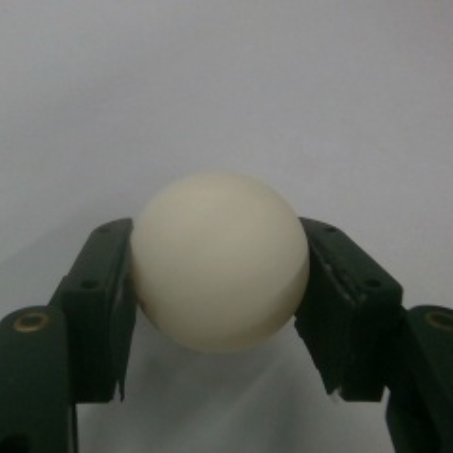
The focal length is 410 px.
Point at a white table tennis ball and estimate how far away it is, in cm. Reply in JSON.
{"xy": [219, 240], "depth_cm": 7.0}
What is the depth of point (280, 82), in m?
0.164
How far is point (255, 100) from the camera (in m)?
0.158
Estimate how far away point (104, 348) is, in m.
0.070
